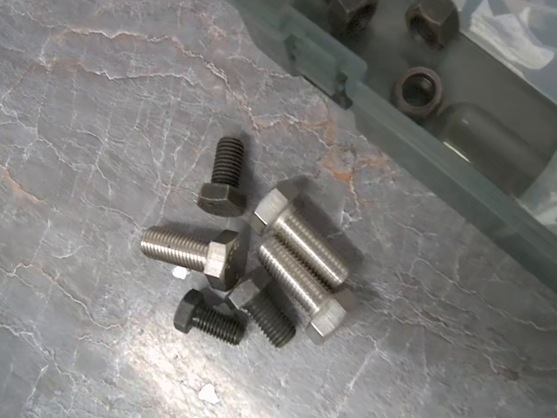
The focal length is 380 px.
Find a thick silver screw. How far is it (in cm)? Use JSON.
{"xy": [328, 308], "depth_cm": 16.0}
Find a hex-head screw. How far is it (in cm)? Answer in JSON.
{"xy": [220, 200], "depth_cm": 17.3}
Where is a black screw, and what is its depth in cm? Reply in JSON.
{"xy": [194, 315], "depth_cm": 18.0}
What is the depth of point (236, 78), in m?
0.20
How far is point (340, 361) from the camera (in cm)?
18.0
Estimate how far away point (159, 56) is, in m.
0.21
